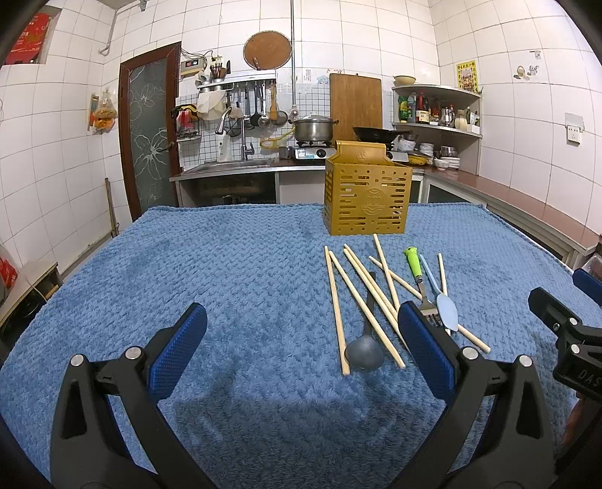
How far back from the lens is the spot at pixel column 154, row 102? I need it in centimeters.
Its depth is about 139.6 cm.

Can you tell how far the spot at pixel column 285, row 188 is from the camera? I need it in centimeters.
Looks like 129.6 cm.

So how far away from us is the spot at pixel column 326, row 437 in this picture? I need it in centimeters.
11.8 cm.

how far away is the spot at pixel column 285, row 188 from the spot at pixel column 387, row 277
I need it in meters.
It comes to 1.086 m.

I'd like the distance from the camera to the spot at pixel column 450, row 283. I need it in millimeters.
Approximately 272 mm.

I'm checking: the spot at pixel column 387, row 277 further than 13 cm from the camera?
Yes.

